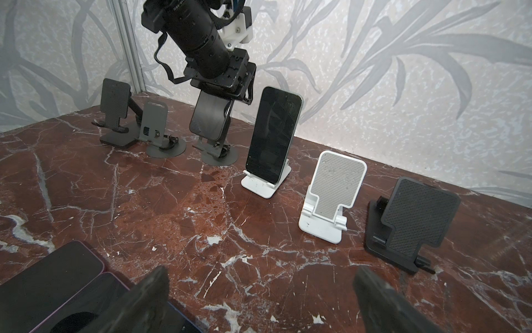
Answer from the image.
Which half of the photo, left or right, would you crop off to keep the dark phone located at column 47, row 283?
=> right
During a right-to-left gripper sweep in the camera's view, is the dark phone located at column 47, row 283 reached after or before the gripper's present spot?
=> after
